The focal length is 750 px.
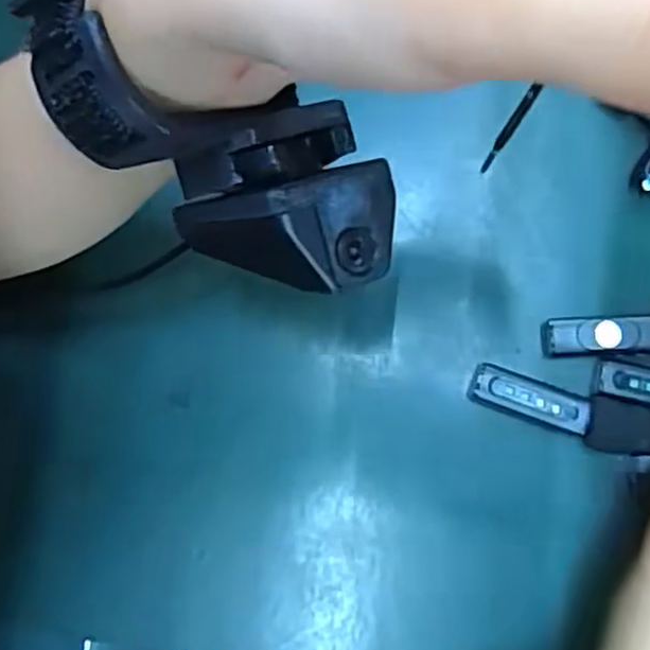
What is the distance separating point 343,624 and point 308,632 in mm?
14

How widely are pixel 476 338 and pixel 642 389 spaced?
0.066m

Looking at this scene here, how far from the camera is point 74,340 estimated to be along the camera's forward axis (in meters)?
0.329

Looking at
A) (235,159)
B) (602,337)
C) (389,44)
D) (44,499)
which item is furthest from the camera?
(44,499)

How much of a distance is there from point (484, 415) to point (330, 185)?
0.174m

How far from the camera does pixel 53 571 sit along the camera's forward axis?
321 mm

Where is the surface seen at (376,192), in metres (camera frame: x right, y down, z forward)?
(0.012, -0.031, 0.172)

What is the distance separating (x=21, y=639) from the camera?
317 millimetres

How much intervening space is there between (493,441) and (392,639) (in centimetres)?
8.4

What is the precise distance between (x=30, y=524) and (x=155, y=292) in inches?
4.16

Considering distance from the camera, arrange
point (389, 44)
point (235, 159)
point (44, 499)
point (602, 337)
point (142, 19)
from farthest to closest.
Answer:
point (44, 499)
point (602, 337)
point (235, 159)
point (142, 19)
point (389, 44)

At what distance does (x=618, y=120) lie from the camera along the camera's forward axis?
30.0 centimetres

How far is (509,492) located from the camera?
0.305m

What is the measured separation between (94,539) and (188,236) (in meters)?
0.166

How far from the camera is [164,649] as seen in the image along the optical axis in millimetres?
310

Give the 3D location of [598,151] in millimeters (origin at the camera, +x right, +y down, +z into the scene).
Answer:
(115, -73, 304)

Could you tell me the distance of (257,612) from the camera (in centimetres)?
31.1

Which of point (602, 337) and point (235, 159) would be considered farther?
point (602, 337)

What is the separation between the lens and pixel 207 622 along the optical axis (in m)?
0.311

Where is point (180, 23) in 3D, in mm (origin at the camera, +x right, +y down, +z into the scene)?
(-25, -53, 127)

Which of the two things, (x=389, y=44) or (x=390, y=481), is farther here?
(x=390, y=481)

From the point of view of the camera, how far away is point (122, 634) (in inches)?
12.32
